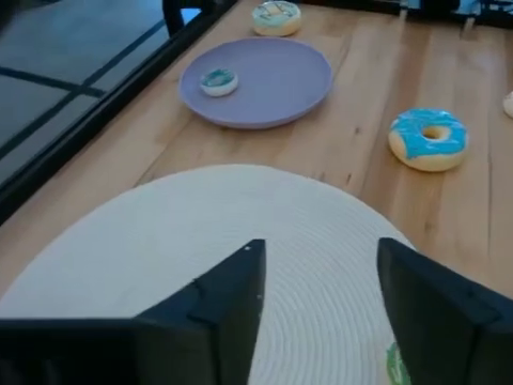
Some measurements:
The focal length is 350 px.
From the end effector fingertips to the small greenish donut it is 16 inches.
